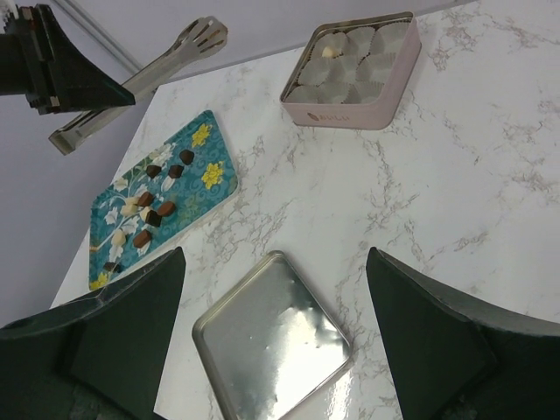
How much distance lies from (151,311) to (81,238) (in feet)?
2.874

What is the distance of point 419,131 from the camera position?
0.478 m

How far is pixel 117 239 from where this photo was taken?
69.9 cm

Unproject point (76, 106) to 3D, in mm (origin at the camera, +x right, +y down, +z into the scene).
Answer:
(-216, -112, 362)

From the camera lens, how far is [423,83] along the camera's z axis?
511 millimetres

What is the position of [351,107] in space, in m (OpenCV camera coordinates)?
(0.104, -0.149, 0.490)

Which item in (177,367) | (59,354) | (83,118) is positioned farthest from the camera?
(177,367)

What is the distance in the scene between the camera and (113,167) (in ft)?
3.027

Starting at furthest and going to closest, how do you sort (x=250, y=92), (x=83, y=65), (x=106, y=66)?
(x=106, y=66) > (x=250, y=92) > (x=83, y=65)

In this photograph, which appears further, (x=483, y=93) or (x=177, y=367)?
(x=177, y=367)

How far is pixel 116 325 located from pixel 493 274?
38.2 cm

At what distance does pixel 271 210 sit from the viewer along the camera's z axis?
0.547 metres

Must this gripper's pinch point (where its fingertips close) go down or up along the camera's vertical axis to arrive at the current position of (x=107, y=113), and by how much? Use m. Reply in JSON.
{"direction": "up", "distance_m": 0.137}

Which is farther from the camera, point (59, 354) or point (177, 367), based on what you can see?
point (177, 367)

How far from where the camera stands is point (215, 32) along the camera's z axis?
423mm

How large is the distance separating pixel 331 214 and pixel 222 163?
0.870ft

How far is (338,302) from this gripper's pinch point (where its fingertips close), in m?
0.303

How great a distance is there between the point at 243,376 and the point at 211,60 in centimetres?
73.1

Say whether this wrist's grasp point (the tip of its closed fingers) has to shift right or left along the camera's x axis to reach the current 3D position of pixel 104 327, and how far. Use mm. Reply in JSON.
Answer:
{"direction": "left", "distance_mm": 40}

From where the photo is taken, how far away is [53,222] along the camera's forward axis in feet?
2.638

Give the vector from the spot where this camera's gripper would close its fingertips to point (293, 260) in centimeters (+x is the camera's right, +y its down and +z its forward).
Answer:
(2.3, 4.9, 33.7)

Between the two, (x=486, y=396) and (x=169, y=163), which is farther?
(x=169, y=163)

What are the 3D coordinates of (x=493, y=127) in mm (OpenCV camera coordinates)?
(271, -106, 428)

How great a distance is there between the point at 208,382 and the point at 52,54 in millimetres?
432

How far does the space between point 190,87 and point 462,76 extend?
62.7 cm

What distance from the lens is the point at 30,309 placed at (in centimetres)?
76.9

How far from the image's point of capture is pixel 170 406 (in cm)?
48.0
